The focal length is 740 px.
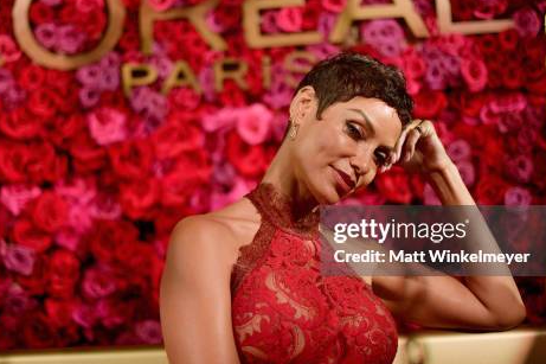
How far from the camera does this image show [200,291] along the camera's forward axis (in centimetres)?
127

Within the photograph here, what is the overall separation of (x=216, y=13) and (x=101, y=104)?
451 mm

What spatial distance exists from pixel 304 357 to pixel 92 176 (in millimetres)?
1172

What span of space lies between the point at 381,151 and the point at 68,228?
119 cm

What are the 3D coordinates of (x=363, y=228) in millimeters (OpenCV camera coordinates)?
(193, 99, 1595)

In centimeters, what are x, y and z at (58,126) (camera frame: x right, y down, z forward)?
(-65, -17, 224)

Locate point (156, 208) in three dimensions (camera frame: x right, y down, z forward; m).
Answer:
(-0.35, 0.08, 2.22)

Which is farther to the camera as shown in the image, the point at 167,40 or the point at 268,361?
the point at 167,40

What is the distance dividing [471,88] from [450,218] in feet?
2.54

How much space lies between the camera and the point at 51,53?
2.25 meters

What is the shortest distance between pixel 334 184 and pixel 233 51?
103 centimetres

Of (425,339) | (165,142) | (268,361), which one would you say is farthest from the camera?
(165,142)

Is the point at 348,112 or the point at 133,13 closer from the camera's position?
the point at 348,112

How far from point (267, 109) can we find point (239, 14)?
1.00 feet

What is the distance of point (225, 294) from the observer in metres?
1.27

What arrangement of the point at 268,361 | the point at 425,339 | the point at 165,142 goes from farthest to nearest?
1. the point at 165,142
2. the point at 425,339
3. the point at 268,361

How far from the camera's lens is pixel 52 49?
2277mm

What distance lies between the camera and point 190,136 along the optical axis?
2.17 meters

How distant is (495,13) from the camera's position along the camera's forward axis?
7.42ft

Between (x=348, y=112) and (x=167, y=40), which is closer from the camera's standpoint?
(x=348, y=112)

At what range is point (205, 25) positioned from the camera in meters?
2.24

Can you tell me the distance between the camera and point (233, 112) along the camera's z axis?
2217 mm

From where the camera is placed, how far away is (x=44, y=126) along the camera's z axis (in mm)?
2243
